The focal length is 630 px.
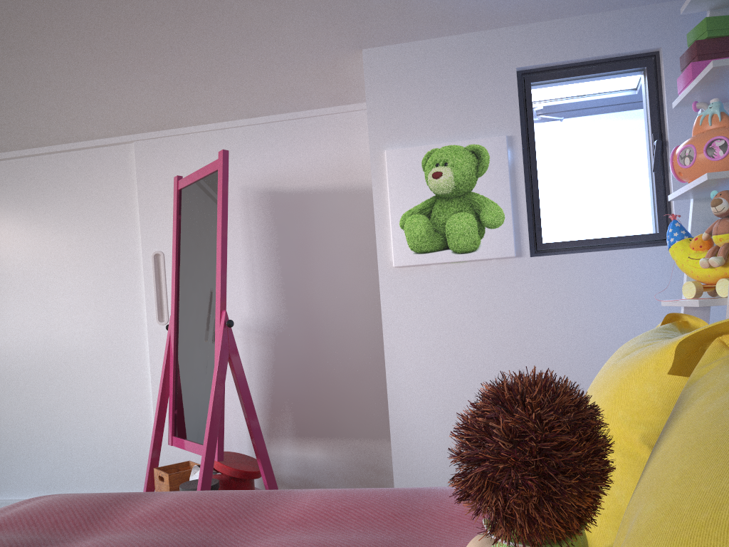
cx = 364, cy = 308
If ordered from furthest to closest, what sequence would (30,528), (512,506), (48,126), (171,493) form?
(48,126), (171,493), (30,528), (512,506)

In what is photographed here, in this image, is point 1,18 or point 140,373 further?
point 140,373

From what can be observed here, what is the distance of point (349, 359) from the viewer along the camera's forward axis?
2.80 m

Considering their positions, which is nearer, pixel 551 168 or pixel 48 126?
pixel 551 168

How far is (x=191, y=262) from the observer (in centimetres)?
255

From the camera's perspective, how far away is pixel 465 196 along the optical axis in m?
2.31

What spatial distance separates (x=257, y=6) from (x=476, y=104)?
2.77ft

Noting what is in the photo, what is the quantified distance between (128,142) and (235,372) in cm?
141

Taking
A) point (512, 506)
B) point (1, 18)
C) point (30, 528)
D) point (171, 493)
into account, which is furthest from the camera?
point (1, 18)

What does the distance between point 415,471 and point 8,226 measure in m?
2.35

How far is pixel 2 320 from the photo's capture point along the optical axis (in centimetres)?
316

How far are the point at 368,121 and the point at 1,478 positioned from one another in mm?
2544

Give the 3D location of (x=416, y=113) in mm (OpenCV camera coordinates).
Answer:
(196, -729, 2362)

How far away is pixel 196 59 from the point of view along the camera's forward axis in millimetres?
2431

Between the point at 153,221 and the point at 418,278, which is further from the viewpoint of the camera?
the point at 153,221

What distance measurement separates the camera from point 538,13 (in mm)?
2232

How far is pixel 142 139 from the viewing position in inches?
117

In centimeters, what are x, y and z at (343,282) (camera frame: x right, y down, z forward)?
(-9, -11, 280)

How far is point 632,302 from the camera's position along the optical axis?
7.29 feet

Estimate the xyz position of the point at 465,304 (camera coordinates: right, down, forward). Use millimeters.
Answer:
(376, -14, 2335)

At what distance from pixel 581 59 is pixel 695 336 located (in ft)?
6.02

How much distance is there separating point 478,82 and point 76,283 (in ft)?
6.90

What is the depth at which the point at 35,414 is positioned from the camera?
313cm
